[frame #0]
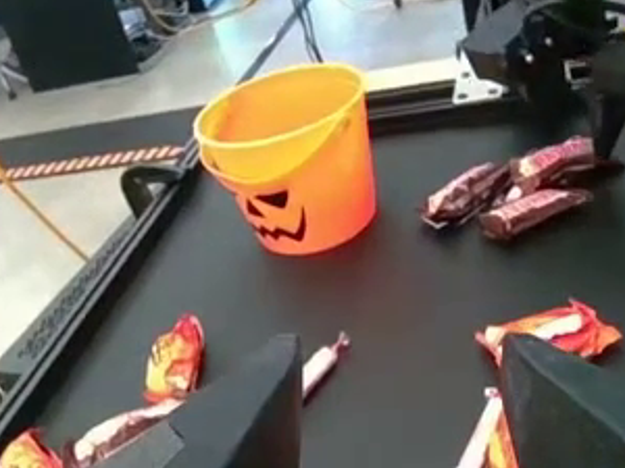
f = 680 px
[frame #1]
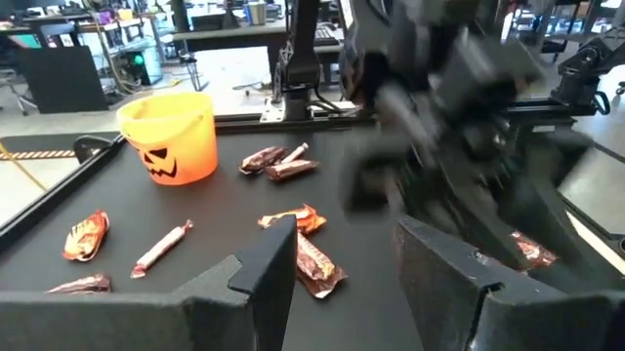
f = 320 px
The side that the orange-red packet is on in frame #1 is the left.
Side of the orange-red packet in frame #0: right.
